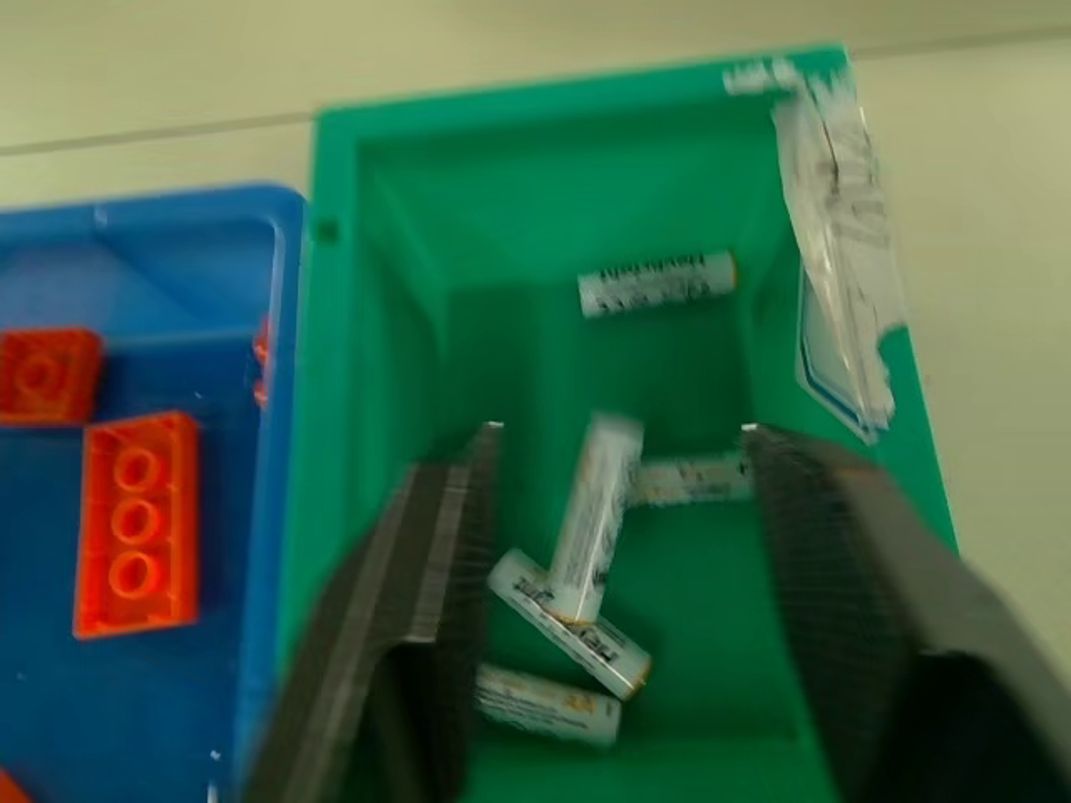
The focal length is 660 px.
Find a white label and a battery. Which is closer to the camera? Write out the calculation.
White label: pixel (656, 283), depth ≈ 21.6 cm
Battery: pixel (611, 450), depth ≈ 19.2 cm
Compare the depths: 19.2 < 21.6
Closer to the camera: battery
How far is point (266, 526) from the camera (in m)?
0.152
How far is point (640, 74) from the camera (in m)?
0.151
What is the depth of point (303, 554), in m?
0.133
